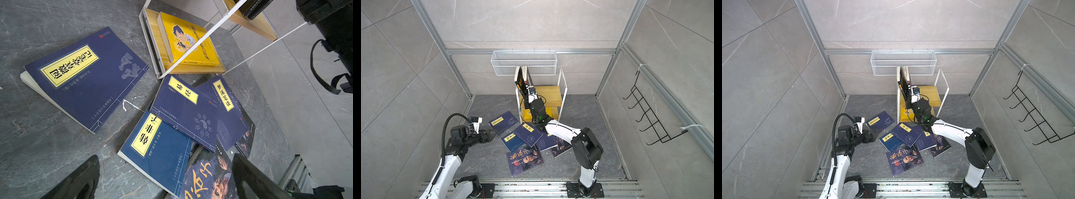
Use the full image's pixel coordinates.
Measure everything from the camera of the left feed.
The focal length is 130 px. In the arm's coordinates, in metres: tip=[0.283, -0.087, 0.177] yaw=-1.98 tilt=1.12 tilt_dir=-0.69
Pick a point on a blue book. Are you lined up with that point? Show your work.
Blue book: at (162, 160)
Going straight down, the gripper lands at: (113, 174)
Offset right in the image ≈ 0.081 m
Offset up in the image ≈ 0.021 m
Image right, in the arm's axes = (cos(yaw), sin(yaw)) = (cos(-1.98), sin(-1.98)) = (-0.398, -0.917)
Image up, in the arm's axes = (-sin(yaw), cos(yaw)) = (0.917, -0.398)
Move = offset right × image right + offset up × image up = 0.081 × (-0.398, -0.917) + 0.021 × (0.917, -0.398) = (-0.013, -0.083) m
Goal = tip + move = (0.283, -0.087) + (-0.013, -0.083) = (0.270, -0.170) m
Distance to move = √((-0.013)² + (-0.083)²) = 0.084 m
Lined up (within 0.02 m)? 0.084 ≥ 0.02, so no
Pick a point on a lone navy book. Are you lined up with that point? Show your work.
Lone navy book: at (91, 90)
Going straight down, the gripper lands at: (113, 174)
Offset right in the image ≈ -0.066 m
Offset up in the image ≈ 0.119 m
Image right, in the arm's axes = (cos(yaw), sin(yaw)) = (cos(-1.98), sin(-1.98)) = (-0.398, -0.917)
Image up, in the arm's axes = (-sin(yaw), cos(yaw)) = (0.917, -0.398)
Move = offset right × image right + offset up × image up = -0.066 × (-0.398, -0.917) + 0.119 × (0.917, -0.398) = (0.135, 0.013) m
Goal = tip + move = (0.283, -0.087) + (0.135, 0.013) = (0.418, -0.074) m
Distance to move = √(0.135² + 0.013²) = 0.136 m
Lined up (within 0.02 m)? 0.136 ≥ 0.02, so no
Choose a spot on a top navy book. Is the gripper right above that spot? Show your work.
Top navy book: at (184, 114)
Going straight down, the gripper lands at: (113, 174)
Offset right in the image ≈ 0.139 m
Offset up in the image ≈ 0.116 m
Image right, in the arm's axes = (cos(yaw), sin(yaw)) = (cos(-1.98), sin(-1.98)) = (-0.398, -0.917)
Image up, in the arm's axes = (-sin(yaw), cos(yaw)) = (0.917, -0.398)
Move = offset right × image right + offset up × image up = 0.139 × (-0.398, -0.917) + 0.116 × (0.917, -0.398) = (0.051, -0.174) m
Goal = tip + move = (0.283, -0.087) + (0.051, -0.174) = (0.334, -0.261) m
Distance to move = √(0.051² + (-0.174)²) = 0.181 m
Lined up (within 0.02 m)? 0.181 ≥ 0.02, so no
